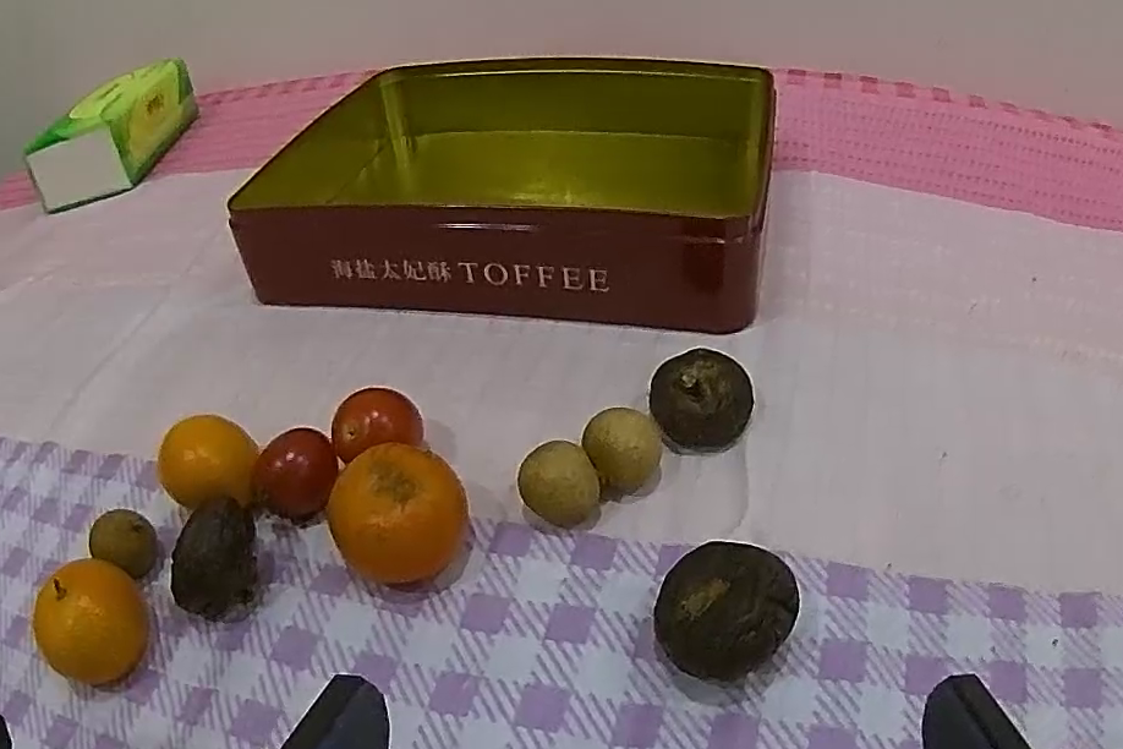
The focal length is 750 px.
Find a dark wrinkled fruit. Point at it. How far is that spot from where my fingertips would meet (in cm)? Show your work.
Where the fingertips would meet: at (662, 681), depth ≈ 12.9 cm
Dark wrinkled fruit: at (726, 605), depth ≈ 18.1 cm
Ahead = object depth - fingertip depth = 18.1 - 12.9 = 5.2 cm
Right of the fingertips ≈ 1.6 cm
Down from the fingertips ≈ -0.5 cm
Distance = √(ahead² + right² + down²) = √(5.2² + 1.6² + (-0.5)²) = 5.5 cm
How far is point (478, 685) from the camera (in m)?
0.19
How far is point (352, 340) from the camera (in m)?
0.29
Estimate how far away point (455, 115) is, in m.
0.40
